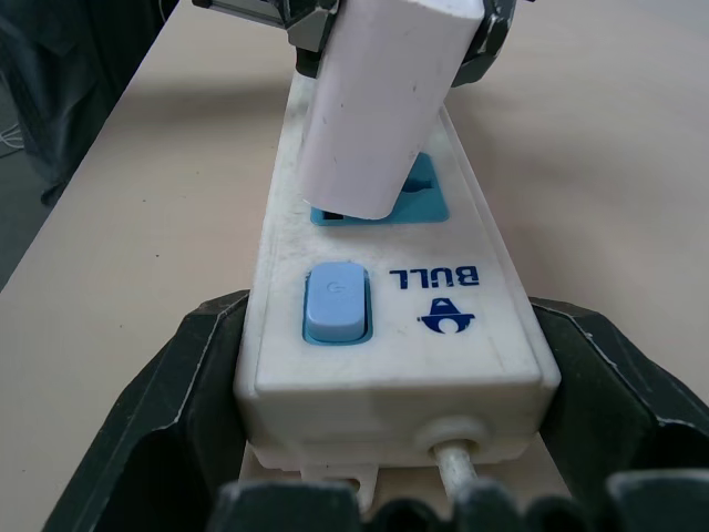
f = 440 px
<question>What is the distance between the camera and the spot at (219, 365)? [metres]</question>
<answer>Maybe 0.069 m.</answer>
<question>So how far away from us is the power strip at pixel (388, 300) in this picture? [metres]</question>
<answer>It's roughly 0.084 m from the lens.</answer>
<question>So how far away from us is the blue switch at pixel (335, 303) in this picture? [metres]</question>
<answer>Maybe 0.080 m.</answer>
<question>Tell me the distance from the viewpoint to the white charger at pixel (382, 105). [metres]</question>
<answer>Close to 0.085 m.</answer>
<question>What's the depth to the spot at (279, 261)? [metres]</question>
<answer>It's roughly 0.094 m from the lens.</answer>
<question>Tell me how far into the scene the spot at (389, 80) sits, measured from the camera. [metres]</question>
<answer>Close to 0.082 m.</answer>
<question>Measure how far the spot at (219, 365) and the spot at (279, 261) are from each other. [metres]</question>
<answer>Somewhere around 0.031 m.</answer>
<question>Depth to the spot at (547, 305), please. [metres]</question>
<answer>Roughly 0.085 m from the viewpoint.</answer>
